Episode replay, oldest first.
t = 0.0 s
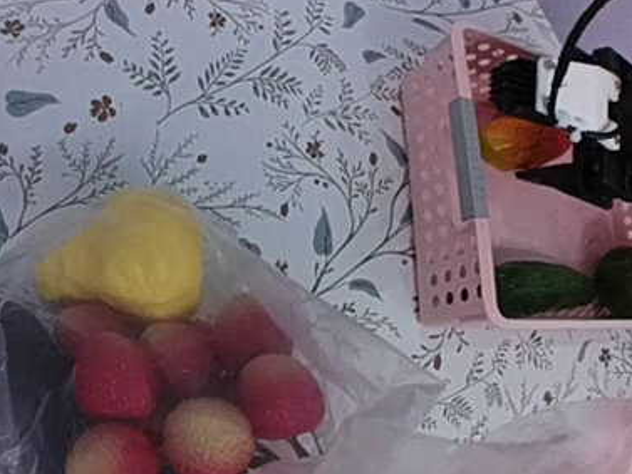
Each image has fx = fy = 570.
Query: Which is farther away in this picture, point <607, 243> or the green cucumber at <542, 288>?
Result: point <607, 243>
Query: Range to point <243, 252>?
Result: 32.3cm
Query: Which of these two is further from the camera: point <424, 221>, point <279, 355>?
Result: point <424, 221>
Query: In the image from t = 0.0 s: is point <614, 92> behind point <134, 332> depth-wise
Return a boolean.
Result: true
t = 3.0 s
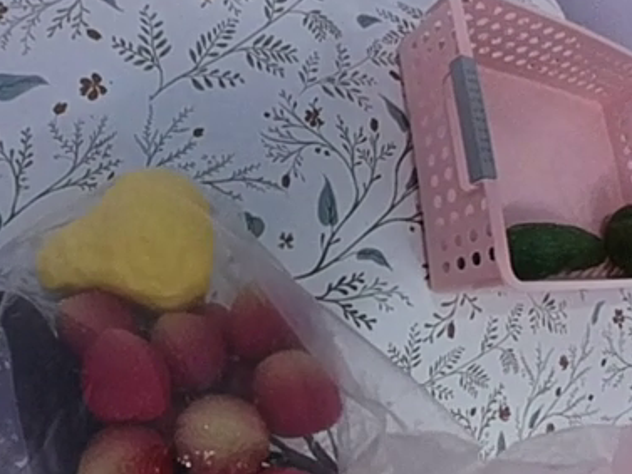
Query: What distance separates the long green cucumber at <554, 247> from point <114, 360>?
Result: 30.9cm
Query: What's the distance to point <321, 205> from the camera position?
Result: 35.8cm
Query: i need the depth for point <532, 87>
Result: 48.6cm
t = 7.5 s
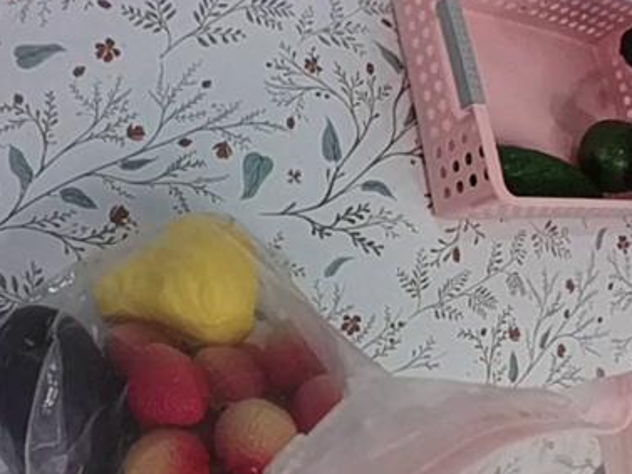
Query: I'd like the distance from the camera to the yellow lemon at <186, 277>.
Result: 25.9cm
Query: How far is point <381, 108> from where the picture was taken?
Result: 41.0cm
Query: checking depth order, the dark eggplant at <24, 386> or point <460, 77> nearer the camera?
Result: the dark eggplant at <24, 386>
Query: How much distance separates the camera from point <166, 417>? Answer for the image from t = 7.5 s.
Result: 22.3cm
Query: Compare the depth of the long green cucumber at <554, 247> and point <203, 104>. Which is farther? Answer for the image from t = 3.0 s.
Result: the long green cucumber at <554, 247>
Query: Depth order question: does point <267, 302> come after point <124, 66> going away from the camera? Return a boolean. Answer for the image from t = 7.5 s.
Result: false
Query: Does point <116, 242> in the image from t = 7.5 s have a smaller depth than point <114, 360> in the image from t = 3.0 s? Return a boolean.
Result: false
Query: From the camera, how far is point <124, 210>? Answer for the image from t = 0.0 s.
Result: 25.7cm
